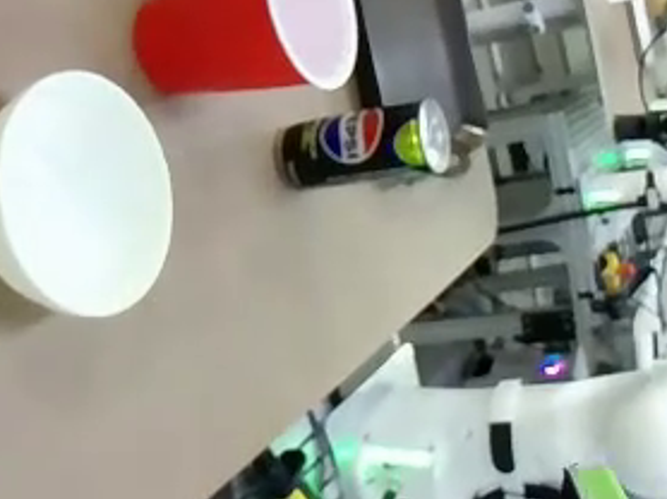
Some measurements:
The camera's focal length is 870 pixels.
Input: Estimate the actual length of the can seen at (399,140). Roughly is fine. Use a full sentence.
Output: In the real world, the longest dimension of the can seen at (399,140) is about 0.12 meters.
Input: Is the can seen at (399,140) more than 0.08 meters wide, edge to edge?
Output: No.
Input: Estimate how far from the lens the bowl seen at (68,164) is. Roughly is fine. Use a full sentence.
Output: Seen from the camera, the bowl seen at (68,164) lies at a depth of 0.38 meters.
